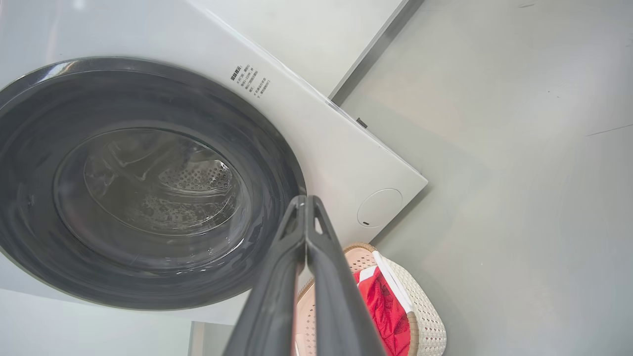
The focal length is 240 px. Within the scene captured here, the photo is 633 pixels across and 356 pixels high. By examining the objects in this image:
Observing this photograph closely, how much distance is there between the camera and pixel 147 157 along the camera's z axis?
0.412 metres

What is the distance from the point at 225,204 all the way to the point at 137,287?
252 millimetres

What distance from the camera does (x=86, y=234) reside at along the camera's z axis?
1.415 feet

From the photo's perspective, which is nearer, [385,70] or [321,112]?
[321,112]

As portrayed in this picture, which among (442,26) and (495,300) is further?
(442,26)

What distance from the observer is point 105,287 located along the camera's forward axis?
1.550 feet

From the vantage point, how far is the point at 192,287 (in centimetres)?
52.8

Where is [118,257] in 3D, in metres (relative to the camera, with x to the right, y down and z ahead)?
(-0.393, 0.119, 0.476)

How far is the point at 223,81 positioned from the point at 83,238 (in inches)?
15.23

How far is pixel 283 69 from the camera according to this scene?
357 millimetres

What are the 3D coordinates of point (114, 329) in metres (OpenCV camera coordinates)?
(-0.853, 0.556, 0.995)

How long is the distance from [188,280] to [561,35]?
3.147ft

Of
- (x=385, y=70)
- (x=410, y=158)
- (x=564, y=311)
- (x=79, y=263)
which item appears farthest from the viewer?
(x=385, y=70)

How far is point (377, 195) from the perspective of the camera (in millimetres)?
539

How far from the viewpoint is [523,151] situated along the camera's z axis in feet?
1.530

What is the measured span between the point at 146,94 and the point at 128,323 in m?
1.154

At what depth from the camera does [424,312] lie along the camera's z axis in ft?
1.323

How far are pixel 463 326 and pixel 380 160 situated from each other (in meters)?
0.339

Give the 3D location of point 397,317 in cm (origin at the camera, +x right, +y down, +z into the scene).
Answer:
(14.7, 21.7, 44.2)

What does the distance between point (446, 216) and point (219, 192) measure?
0.486m

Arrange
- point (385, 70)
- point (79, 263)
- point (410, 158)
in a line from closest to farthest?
point (79, 263)
point (410, 158)
point (385, 70)

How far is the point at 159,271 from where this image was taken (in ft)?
1.679
